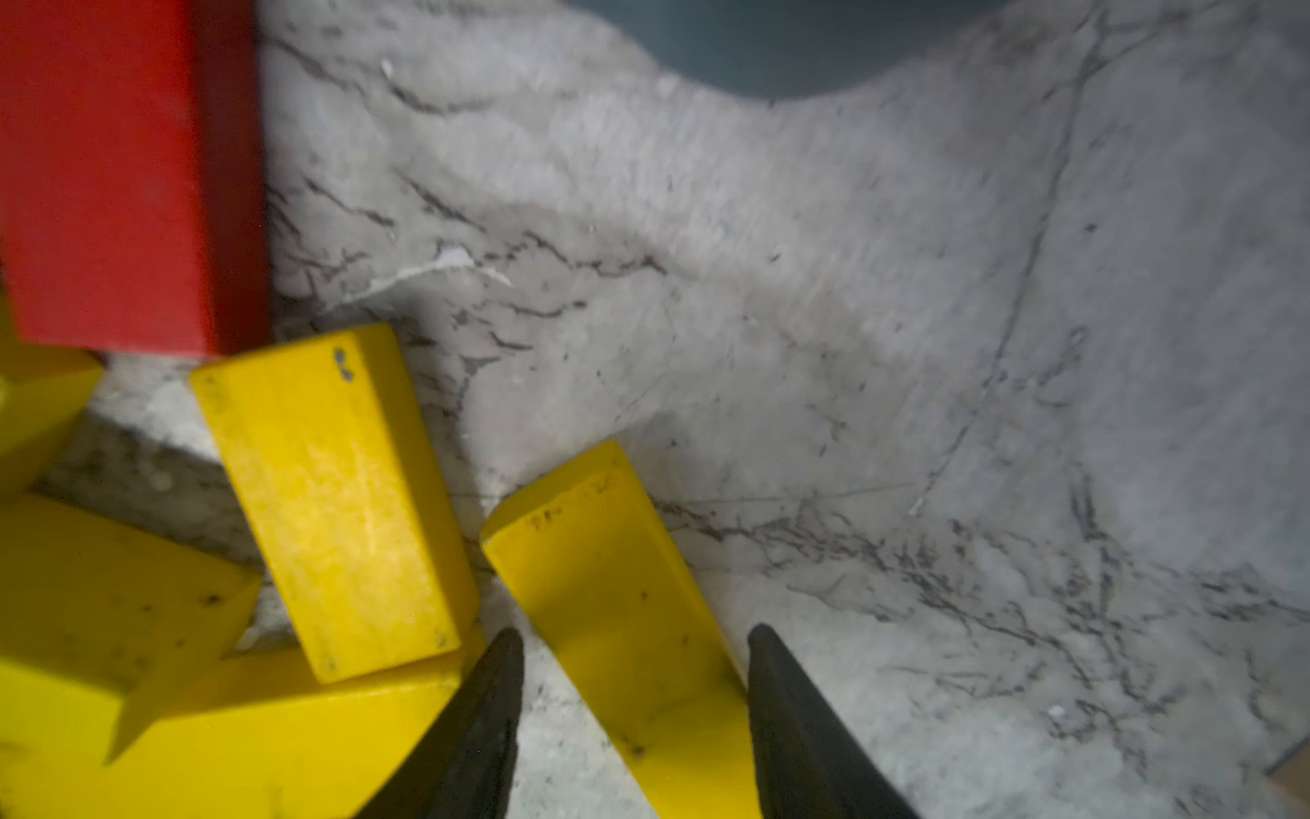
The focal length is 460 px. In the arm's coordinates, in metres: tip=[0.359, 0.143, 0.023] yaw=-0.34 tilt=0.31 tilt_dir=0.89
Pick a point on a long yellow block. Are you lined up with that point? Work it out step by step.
Long yellow block: at (580, 550)
Where the gripper would land: (640, 659)
Gap right in the image ≈ -0.012 m
Gap up in the image ≈ 0.024 m
Image right, in the arm's axes = (cos(yaw), sin(yaw)) = (cos(-0.34), sin(-0.34)) = (0.943, -0.333)
Image up, in the arm's axes = (-sin(yaw), cos(yaw)) = (0.333, 0.943)
Move = gap right * image right + gap up * image up = -0.012 * (0.943, -0.333) + 0.024 * (0.333, 0.943) = (-0.003, 0.027) m
Target = tip + move = (0.359, 0.143) + (-0.003, 0.027) = (0.356, 0.170) m
Length of the move = sqrt((-0.003)^2 + 0.027^2) = 0.027 m
Lined up (within 0.02 m)? 0.027 >= 0.02, so no
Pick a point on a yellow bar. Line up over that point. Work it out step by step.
Yellow bar: at (311, 407)
Where the gripper would land: (640, 659)
Gap right in the image ≈ -0.056 m
Gap up in the image ≈ 0.051 m
Image right, in the arm's axes = (cos(yaw), sin(yaw)) = (cos(-0.34), sin(-0.34)) = (0.943, -0.333)
Image up, in the arm's axes = (-sin(yaw), cos(yaw)) = (0.333, 0.943)
Move = gap right * image right + gap up * image up = -0.056 * (0.943, -0.333) + 0.051 * (0.333, 0.943) = (-0.036, 0.067) m
Target = tip + move = (0.359, 0.143) + (-0.036, 0.067) = (0.323, 0.210) m
Length of the move = sqrt((-0.036)^2 + 0.067^2) = 0.076 m
Lined up already (within 0.02 m)? 0.076 >= 0.02, so no
